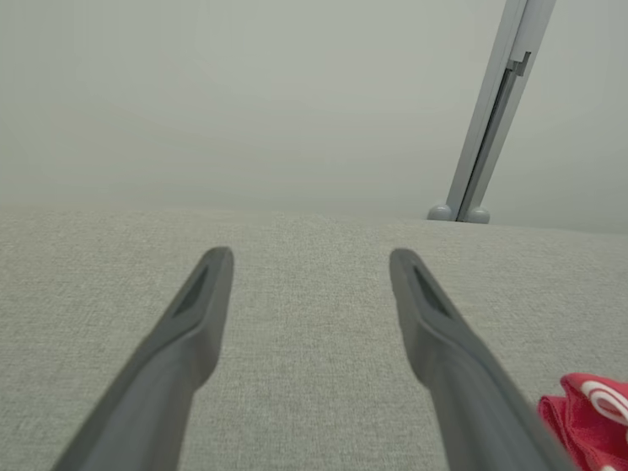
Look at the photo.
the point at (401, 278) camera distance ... 9.4 centimeters
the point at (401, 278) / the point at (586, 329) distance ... 26.4 centimeters
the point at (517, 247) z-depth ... 39.0 centimeters
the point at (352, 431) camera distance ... 20.9 centimeters
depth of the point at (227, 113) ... 65.2 centimeters
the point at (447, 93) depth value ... 63.2 centimeters
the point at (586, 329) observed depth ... 28.5 centimeters
